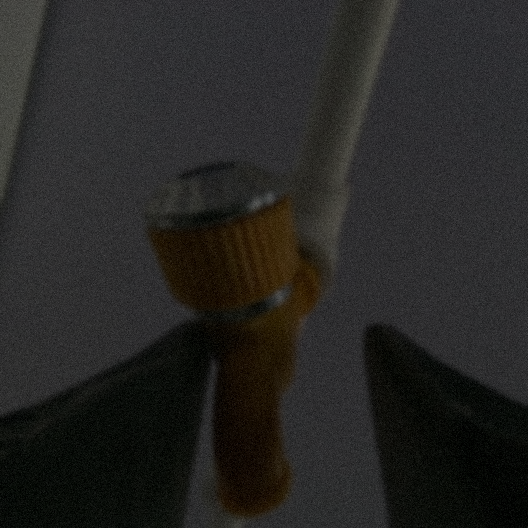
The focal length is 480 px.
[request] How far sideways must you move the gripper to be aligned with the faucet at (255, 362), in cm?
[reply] left by 0.8
